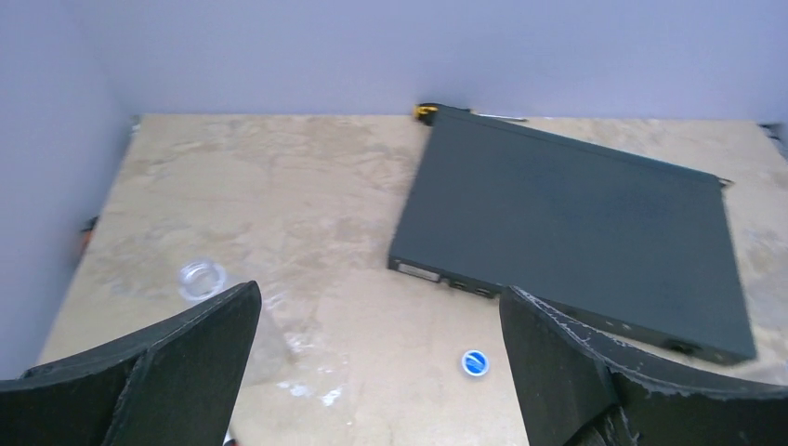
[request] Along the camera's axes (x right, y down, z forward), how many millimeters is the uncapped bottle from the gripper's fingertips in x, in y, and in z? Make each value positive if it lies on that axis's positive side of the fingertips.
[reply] [-137, 17, 148]
